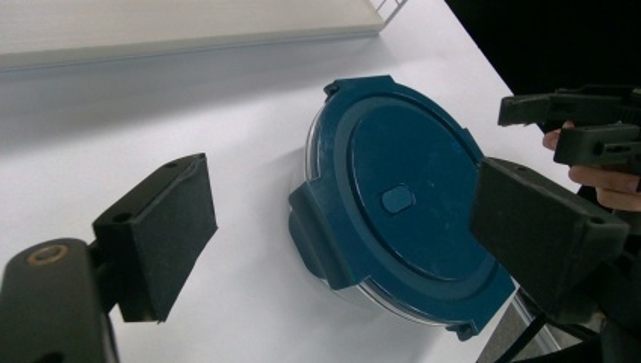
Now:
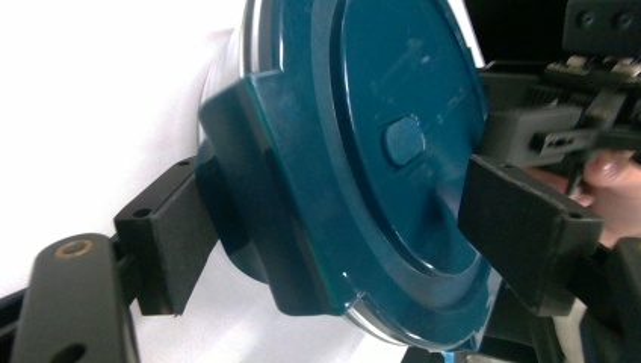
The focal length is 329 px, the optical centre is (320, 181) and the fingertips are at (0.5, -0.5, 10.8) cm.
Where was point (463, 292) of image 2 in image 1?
[465, 294]
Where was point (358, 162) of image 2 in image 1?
[365, 213]
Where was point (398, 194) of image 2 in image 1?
[397, 230]
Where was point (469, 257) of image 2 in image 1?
[470, 268]
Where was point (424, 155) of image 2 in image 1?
[414, 206]
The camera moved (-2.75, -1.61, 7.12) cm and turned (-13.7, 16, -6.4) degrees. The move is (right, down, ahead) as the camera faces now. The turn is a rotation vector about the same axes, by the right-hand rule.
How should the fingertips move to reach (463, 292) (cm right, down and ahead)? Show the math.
In image 1: (465, 294)
Lens distortion: small
Corrected for the turn = (465, 294) rotated by (13.7, -16, 6.4) degrees = (353, 215)
Shift in x = 353 - 463 = -110 px
Pixels from centre = 353 - 320 = 33 px
Depth = (focal length · move right - pixels from centre · move ahead) / shift = (329 · (-2.75) - 33 · 7.12) / (-110) = (-904.75 - 234.96) / (-110) = -1139.71 / (-110) = 10.4 cm
Right of the camera = (x - centre x) · depth / focal length = (463 - 320) · 10.4 / 329 = 4.5 cm
Down from the camera = (y - centre y) · depth / focal length = (292 - 181) · 10.4 / 329 = 3.5 cm
Offset = (right, down, depth) - fingertips = (4.5, 3.5, 10.4) - (0.5, -0.5, 10.8) = (4.0, 4.0, -0.4) cm
Would closing now pinch that exact spot? no
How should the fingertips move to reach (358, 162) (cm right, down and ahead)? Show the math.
In image 1: (365, 213)
Lens distortion: small
Corrected for the turn = (365, 213) rotated by (13.7, -16, 6.4) degrees = (273, 133)
Shift in x = 273 - 358 = -85 px
Pixels from centre = 273 - 320 = -47 px
Depth = (focal length · move right - pixels from centre · move ahead) / shift = (329 · (-2.75) - (-47) · 7.12) / (-85) = (-904.75 - (-334.64)) / (-85) = -570.11 / (-85) = 6.7 cm
Right of the camera = (x - centre x) · depth / focal length = (358 - 320) · 6.7 / 329 = 0.8 cm
Down from the camera = (y - centre y) · depth / focal length = (162 - 181) · 6.7 / 329 = -0.4 cm
Offset = (right, down, depth) - fingertips = (0.8, -0.4, 6.7) - (0.5, -0.5, 10.8) = (0.3, 0.1, -4.1) cm
Would closing now pinch that exact spot? maybe
